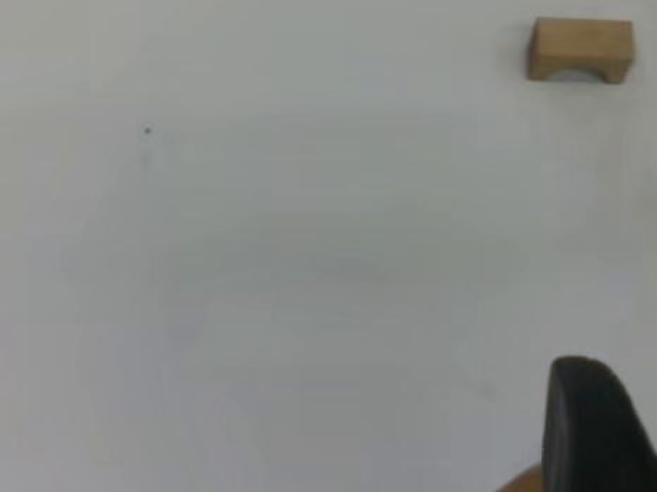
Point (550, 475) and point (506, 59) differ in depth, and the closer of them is point (550, 475).
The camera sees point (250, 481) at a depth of 0.473 m.
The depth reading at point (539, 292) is 0.508 m.
